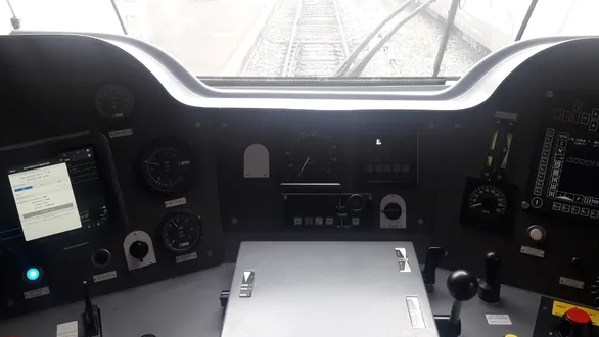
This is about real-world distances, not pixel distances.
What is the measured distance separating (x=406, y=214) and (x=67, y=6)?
161cm

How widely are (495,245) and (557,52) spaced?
630 mm

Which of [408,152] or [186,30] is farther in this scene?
[186,30]

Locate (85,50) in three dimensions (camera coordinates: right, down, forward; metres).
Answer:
(-0.63, -0.35, 1.46)

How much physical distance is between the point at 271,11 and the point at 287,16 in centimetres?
8

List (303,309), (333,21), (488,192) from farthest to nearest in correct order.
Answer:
(333,21)
(488,192)
(303,309)

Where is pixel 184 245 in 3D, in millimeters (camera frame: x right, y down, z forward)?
(-387, 260, 1683)

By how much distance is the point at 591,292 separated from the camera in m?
1.50

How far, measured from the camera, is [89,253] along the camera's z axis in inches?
62.1

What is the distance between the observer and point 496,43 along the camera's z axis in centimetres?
195

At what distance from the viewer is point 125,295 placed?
5.35 feet

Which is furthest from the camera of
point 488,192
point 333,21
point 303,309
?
point 333,21

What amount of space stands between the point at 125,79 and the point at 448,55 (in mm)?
1209

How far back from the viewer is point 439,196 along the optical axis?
5.41ft

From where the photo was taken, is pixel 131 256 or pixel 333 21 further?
pixel 333 21

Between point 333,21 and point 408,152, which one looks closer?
point 408,152

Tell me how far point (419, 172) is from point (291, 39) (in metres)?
0.77

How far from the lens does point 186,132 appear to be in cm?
162

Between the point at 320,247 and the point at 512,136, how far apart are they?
2.25ft

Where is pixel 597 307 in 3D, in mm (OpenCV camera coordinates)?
(907, 424, 1494)

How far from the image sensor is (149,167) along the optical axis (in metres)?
1.60

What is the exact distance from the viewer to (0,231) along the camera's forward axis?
1.44 m

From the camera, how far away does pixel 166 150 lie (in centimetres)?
161
